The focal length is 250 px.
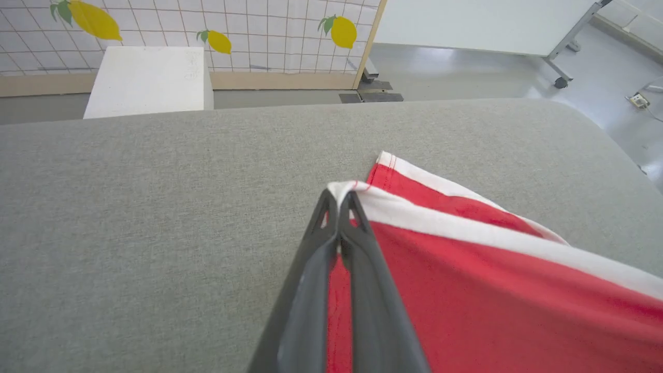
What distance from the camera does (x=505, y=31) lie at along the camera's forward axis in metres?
1.075

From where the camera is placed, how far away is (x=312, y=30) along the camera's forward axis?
26.72 inches

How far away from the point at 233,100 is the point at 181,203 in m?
0.649

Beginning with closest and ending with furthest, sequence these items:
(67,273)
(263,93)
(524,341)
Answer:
(67,273) → (524,341) → (263,93)

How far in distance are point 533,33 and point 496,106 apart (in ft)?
3.740

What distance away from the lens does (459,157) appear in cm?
29.2

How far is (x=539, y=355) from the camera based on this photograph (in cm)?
17.7

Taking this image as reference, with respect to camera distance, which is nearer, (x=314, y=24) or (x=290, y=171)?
(x=290, y=171)

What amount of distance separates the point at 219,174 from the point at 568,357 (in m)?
0.314

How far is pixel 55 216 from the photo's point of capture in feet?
0.571

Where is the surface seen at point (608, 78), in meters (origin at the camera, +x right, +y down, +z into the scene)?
(1.834, -0.641, 1.554)

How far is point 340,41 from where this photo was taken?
2.368ft

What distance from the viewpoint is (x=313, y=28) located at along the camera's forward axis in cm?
67.5

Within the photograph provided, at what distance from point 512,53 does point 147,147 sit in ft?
5.078

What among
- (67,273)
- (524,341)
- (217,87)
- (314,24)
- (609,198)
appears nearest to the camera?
(67,273)

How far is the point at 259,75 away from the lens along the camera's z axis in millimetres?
752

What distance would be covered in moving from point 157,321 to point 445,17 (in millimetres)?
1186

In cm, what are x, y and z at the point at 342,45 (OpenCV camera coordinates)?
(3.8, -38.1, 73.7)

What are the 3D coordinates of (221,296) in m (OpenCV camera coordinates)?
(-0.071, 0.080, 0.166)

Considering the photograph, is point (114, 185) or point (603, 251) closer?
point (114, 185)

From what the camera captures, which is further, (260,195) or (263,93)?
(263,93)

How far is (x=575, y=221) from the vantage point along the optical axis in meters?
0.275

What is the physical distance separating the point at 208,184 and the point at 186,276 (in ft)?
0.247
